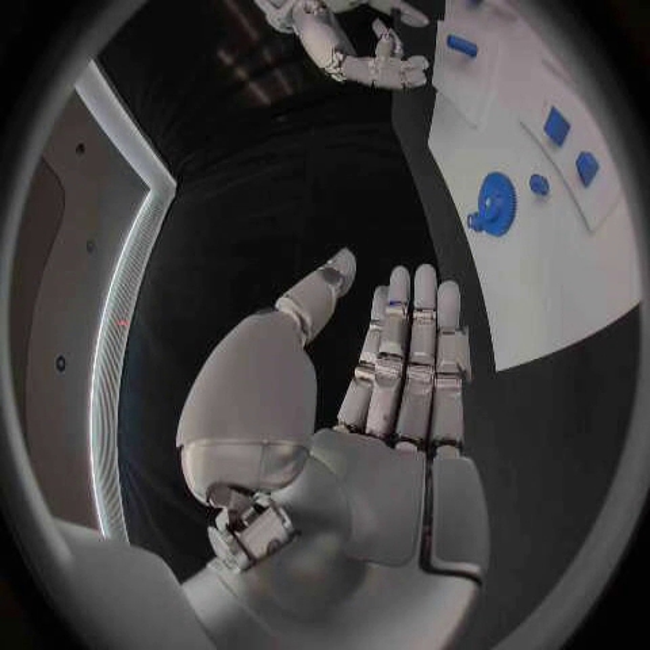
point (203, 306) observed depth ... 30.9 inches
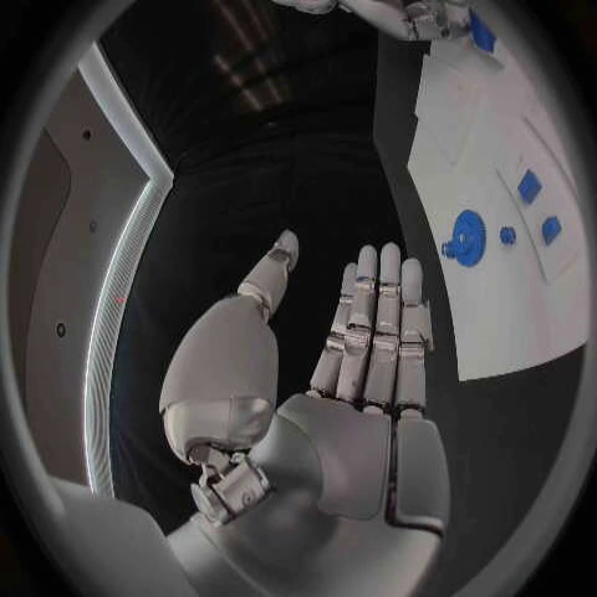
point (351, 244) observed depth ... 27.5 inches
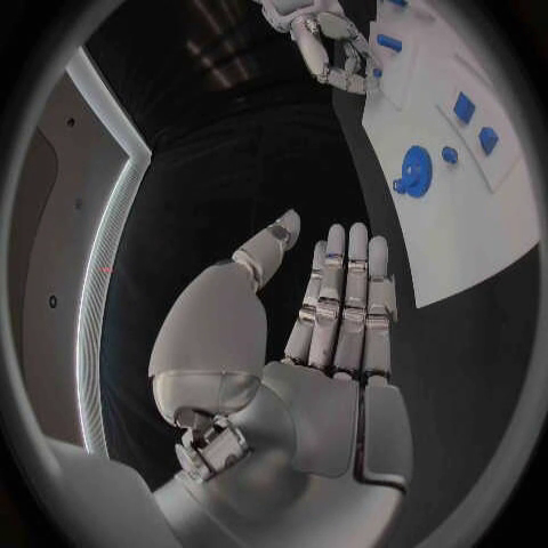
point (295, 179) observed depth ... 28.8 inches
